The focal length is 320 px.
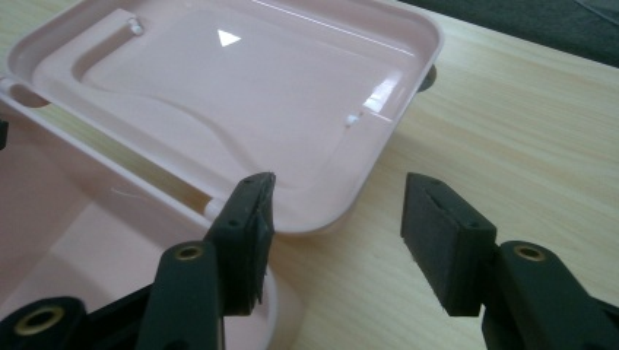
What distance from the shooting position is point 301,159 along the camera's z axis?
18.0 cm

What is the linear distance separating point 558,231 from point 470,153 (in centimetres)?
8.2

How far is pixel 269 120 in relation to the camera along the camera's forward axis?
0.632 feet

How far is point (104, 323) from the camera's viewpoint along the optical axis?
59mm

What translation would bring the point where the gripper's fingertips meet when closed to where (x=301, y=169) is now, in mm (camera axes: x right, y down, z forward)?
(-13, -9, 65)

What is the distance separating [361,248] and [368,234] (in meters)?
0.013

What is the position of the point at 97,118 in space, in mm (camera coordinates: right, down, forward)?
(-124, -33, 184)

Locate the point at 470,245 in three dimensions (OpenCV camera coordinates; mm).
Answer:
(36, 16, 70)

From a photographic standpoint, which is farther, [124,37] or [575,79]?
[575,79]

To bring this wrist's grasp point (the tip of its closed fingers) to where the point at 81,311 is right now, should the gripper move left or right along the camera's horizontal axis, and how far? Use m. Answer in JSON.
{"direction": "left", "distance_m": 0.049}

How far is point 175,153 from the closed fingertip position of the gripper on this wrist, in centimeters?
10.7

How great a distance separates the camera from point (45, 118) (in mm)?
322

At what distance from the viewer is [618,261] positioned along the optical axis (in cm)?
21.9

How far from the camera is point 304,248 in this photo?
0.245 meters

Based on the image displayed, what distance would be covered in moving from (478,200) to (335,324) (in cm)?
14.4

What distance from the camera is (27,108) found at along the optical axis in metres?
0.186

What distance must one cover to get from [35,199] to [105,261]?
6.7 centimetres

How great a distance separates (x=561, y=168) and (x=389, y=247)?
0.151 meters

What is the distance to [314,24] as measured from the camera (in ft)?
0.719

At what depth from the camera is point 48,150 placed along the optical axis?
216 millimetres

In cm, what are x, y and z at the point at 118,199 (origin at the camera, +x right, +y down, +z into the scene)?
(-16.3, 2.1, 27.1)

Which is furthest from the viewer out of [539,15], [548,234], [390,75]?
[539,15]

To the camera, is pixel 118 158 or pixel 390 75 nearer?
pixel 390 75

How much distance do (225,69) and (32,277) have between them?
22.2 cm

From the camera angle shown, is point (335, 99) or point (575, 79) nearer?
point (335, 99)

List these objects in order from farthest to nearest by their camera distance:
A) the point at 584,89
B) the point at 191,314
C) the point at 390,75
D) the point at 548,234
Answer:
the point at 584,89
the point at 548,234
the point at 390,75
the point at 191,314

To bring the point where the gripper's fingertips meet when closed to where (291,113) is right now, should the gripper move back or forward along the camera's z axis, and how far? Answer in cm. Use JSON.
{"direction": "forward", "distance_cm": 8.1}
